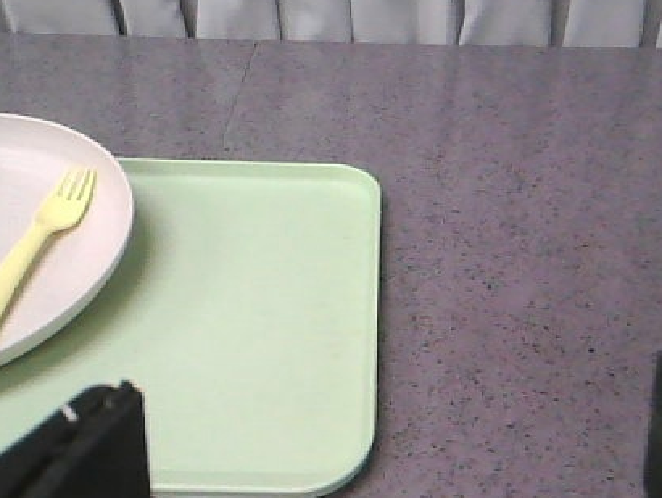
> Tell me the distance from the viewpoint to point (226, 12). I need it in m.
0.747 metres
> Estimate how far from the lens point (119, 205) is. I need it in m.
0.515 metres
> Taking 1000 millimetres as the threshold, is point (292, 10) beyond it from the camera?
No
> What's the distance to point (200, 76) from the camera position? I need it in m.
0.694 metres
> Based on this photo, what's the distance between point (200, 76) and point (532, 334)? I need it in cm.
39.7 centimetres
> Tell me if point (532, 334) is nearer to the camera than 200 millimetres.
No
